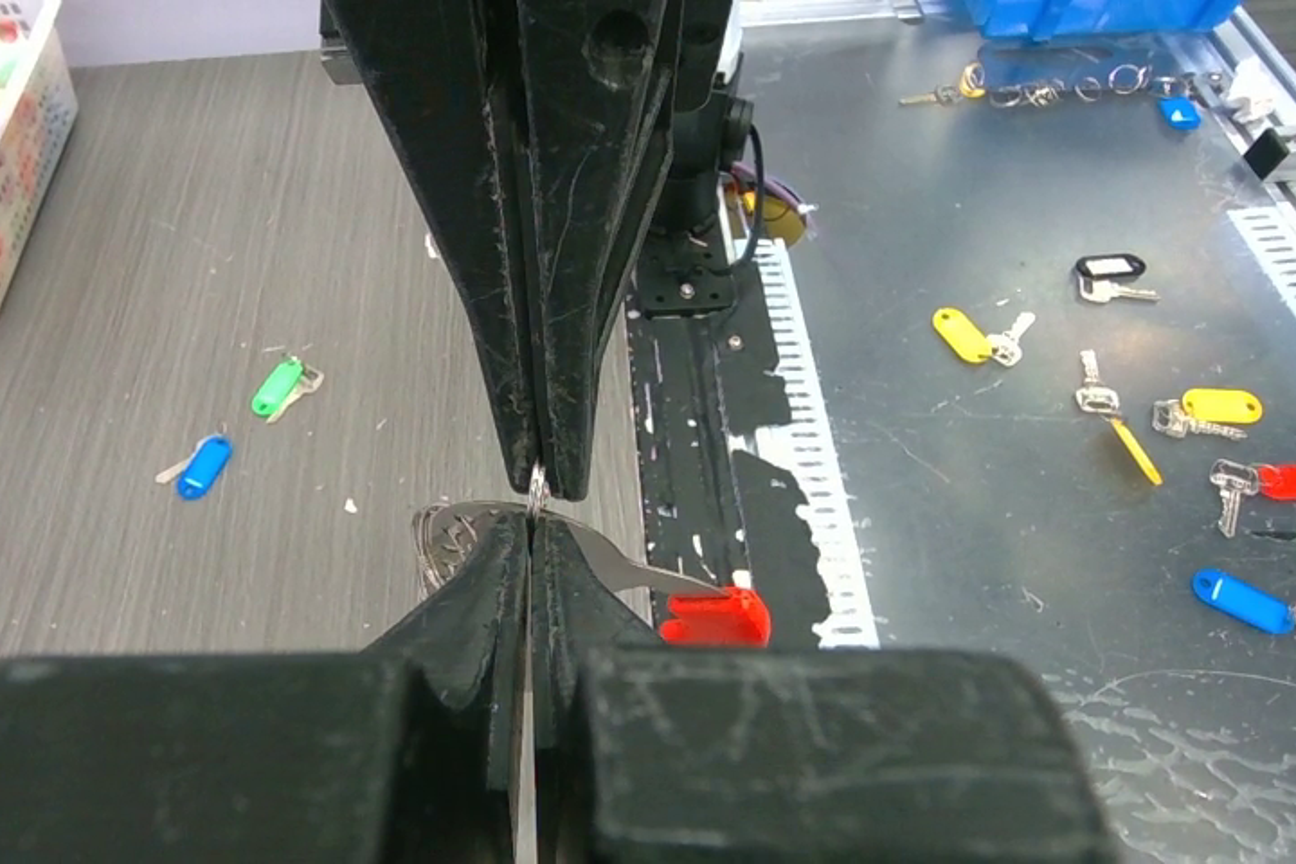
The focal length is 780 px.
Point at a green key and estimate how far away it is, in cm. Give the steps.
Location: (281, 382)
Edge pixels: (257, 415), (297, 359)
Size in the image = √((297 - 257)² + (415 - 359)²) = 69 px
Real size ≈ 5.1 cm
Depth = focal length × real size / size in the image = 780 × 5.1 / 69 = 57.7 cm
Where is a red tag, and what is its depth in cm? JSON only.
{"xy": [1277, 476], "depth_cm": 47.2}
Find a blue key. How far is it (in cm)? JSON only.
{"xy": [1224, 593], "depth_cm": 43.8}
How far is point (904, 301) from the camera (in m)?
0.57
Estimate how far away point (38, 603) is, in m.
0.49
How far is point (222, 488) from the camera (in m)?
0.53
